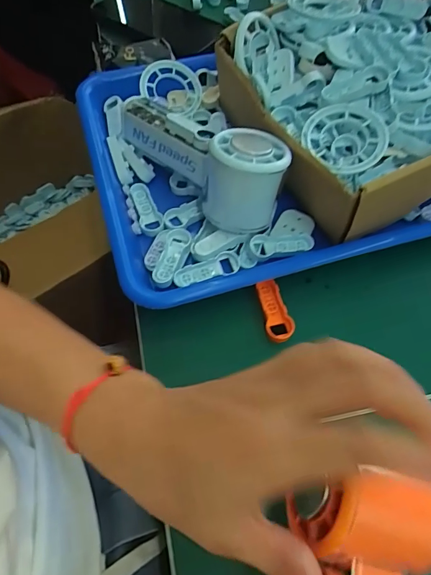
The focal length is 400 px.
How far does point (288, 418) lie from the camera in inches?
6.20

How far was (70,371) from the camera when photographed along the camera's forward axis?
0.207 meters

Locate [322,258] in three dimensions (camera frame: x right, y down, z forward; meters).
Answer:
(0.077, -0.021, 0.293)

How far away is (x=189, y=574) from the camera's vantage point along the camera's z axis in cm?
25.3

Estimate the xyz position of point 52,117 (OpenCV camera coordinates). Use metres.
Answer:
(-0.278, -0.291, 0.687)

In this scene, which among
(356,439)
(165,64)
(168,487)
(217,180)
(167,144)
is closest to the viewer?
(356,439)

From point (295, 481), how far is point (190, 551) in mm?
152

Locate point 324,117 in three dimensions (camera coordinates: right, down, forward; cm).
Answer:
(7.7, -12.1, 28.7)

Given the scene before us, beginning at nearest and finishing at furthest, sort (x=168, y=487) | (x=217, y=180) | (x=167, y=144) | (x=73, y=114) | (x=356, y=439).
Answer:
(x=356, y=439) → (x=168, y=487) → (x=217, y=180) → (x=167, y=144) → (x=73, y=114)

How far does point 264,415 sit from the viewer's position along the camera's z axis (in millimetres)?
162

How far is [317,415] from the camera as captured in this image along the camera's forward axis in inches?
6.09

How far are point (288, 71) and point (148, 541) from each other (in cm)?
37.2

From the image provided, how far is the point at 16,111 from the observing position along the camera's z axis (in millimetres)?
669

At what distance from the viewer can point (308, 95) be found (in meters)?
0.315

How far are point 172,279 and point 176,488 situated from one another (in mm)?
160

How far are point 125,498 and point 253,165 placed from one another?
25.5cm

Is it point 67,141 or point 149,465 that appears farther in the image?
point 67,141

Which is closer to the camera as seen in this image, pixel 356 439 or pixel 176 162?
pixel 356 439

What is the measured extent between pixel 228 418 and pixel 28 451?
0.187 meters

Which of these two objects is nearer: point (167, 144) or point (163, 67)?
point (167, 144)

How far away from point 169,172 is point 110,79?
0.395 ft

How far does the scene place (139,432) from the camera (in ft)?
0.588

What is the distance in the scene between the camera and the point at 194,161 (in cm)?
30.5
